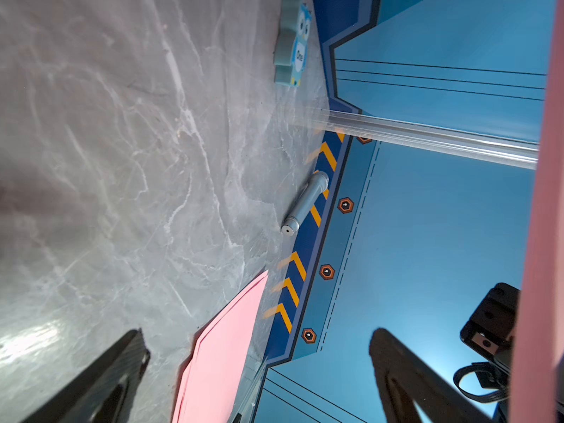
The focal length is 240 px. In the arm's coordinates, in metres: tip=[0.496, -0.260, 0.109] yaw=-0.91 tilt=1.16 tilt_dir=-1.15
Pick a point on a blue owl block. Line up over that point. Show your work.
Blue owl block: pixel (295, 15)
Going straight down, the gripper lands at: (104, 265)
Offset right in the image ≈ 0.238 m
Offset up in the image ≈ 0.089 m
Image right, in the arm's axes = (cos(yaw), sin(yaw)) = (cos(-0.91), sin(-0.91)) = (0.614, -0.790)
Image up, in the arm's axes = (-sin(yaw), cos(yaw)) = (0.790, 0.614)
Move = offset right · image right + offset up · image up = 0.238 · (0.614, -0.790) + 0.089 · (0.790, 0.614) = (0.216, -0.133) m
Goal = tip + move = (0.496, -0.260) + (0.216, -0.133) = (0.712, -0.393) m
Distance to move = √(0.216² + (-0.133)²) = 0.254 m
Lined up already (within 0.02 m)? 0.254 ≥ 0.02, so no
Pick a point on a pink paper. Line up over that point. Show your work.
Pink paper: pixel (211, 376)
Going straight down, the gripper lands at: (104, 265)
Offset right in the image ≈ 0.038 m
Offset up in the image ≈ -0.269 m
Image right, in the arm's axes = (cos(yaw), sin(yaw)) = (cos(-0.91), sin(-0.91)) = (0.614, -0.790)
Image up, in the arm's axes = (-sin(yaw), cos(yaw)) = (0.790, 0.614)
Move = offset right · image right + offset up · image up = 0.038 · (0.614, -0.790) + (-0.269) · (0.790, 0.614) = (-0.189, -0.195) m
Goal = tip + move = (0.496, -0.260) + (-0.189, -0.195) = (0.307, -0.455) m
Distance to move = √((-0.189)² + (-0.195)²) = 0.272 m
Lined up already (within 0.02 m)? 0.272 ≥ 0.02, so no
